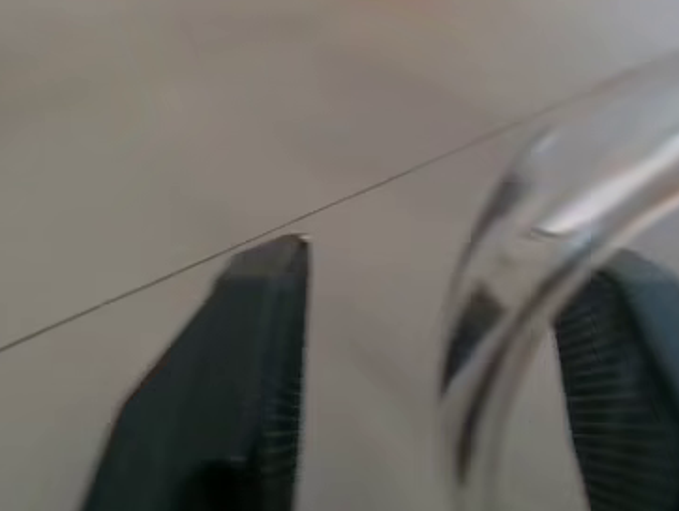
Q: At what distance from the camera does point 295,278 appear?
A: 3.5 in.
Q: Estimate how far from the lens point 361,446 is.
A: 4.5 in.
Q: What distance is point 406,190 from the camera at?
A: 7.7 in.
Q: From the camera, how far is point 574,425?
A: 3.6 in.
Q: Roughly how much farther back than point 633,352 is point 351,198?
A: 4.7 in.
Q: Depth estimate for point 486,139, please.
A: 8.7 in.
